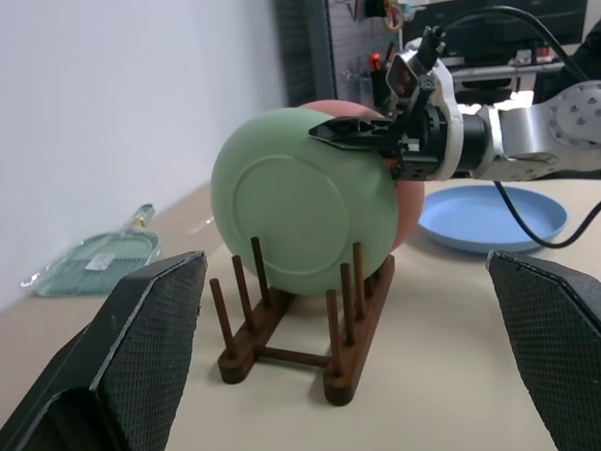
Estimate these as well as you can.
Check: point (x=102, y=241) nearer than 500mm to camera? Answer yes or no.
No.
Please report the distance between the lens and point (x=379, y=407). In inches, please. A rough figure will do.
12in.
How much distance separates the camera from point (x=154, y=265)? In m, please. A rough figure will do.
0.08m.
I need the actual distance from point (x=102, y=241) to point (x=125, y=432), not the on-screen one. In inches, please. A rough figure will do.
24in.
